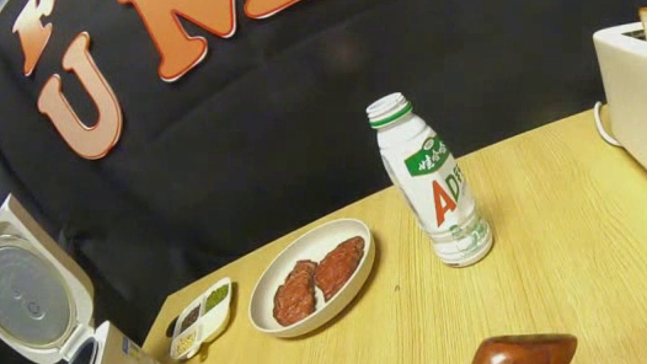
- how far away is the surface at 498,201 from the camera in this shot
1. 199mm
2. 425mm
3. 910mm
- 2.
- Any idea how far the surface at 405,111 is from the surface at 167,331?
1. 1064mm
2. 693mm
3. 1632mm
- 2.
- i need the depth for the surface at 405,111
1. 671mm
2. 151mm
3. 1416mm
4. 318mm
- 4.
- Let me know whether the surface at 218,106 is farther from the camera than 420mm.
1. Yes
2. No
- 1.
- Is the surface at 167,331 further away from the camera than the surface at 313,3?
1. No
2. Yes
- 2.
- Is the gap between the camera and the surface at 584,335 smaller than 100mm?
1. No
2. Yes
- 1.
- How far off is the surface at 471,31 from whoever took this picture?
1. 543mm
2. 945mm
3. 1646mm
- 1.
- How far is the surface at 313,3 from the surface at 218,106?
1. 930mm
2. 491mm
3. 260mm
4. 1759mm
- 3.
